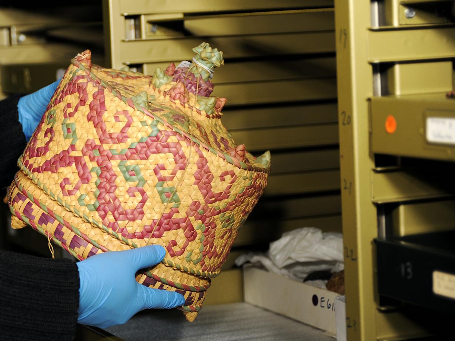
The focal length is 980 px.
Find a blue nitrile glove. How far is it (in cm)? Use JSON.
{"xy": [119, 287], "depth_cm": 147.7}
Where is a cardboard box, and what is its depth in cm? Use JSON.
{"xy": [290, 298], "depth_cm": 189.4}
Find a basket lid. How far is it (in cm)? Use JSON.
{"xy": [179, 101], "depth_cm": 151.1}
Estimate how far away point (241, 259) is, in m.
2.046
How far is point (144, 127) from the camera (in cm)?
141.4
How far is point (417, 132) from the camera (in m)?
1.285
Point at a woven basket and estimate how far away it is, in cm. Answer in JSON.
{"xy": [140, 172], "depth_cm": 142.3}
